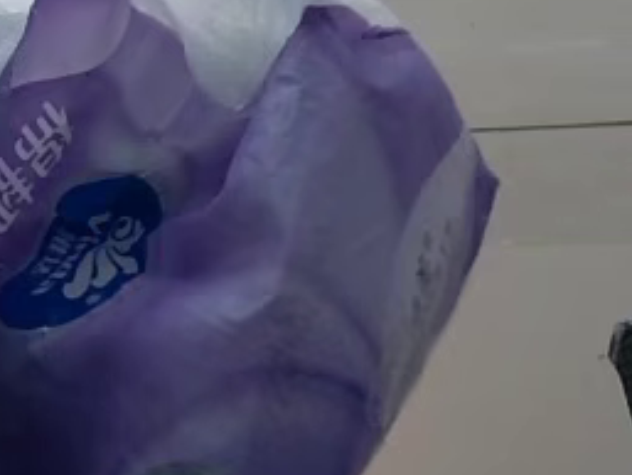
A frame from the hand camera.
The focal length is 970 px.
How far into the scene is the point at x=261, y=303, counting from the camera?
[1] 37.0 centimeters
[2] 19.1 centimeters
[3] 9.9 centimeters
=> 3
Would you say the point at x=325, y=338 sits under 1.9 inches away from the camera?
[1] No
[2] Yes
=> 1
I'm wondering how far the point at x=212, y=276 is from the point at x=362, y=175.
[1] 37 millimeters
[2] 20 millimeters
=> 2
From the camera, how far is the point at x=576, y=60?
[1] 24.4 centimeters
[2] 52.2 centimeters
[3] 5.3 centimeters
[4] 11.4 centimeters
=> 1
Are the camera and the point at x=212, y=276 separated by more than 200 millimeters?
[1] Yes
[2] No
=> 2
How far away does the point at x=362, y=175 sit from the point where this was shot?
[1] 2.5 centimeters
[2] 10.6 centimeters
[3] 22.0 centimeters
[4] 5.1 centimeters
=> 2
